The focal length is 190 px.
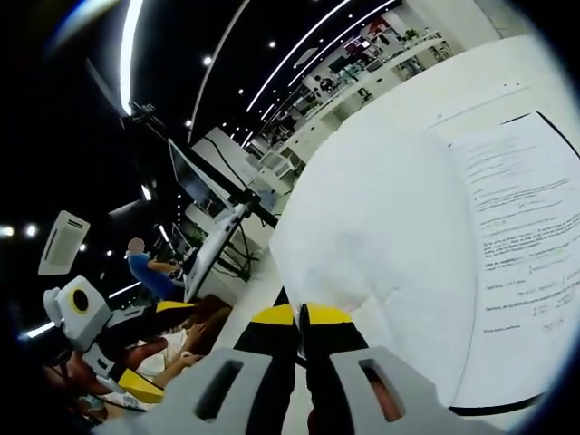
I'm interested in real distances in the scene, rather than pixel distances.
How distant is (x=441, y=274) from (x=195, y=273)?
1.658 ft

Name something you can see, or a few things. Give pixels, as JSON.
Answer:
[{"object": "sheet", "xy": [381, 218]}]

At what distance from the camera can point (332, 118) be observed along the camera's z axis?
96.45 inches

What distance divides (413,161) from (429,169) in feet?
0.155

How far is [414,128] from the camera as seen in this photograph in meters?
0.319

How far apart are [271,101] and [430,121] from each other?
567.8 cm

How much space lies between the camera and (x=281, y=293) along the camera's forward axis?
319mm

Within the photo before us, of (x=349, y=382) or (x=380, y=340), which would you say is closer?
(x=349, y=382)

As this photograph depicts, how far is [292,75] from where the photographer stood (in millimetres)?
4475

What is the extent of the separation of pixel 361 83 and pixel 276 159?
73.25 inches

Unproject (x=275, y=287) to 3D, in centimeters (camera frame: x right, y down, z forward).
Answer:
(-4.3, 12.6, 34.9)

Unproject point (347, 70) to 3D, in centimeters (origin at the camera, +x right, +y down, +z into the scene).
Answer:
(137.8, -417.5, 392.1)

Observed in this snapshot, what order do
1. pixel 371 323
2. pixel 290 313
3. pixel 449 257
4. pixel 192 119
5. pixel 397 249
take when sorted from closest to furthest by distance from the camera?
pixel 290 313 < pixel 449 257 < pixel 371 323 < pixel 397 249 < pixel 192 119

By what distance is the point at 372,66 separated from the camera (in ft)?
8.230

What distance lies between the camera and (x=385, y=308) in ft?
0.495

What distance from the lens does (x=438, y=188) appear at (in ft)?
0.599

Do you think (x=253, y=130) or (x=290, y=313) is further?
(x=253, y=130)

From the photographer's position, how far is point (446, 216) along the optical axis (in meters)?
0.153
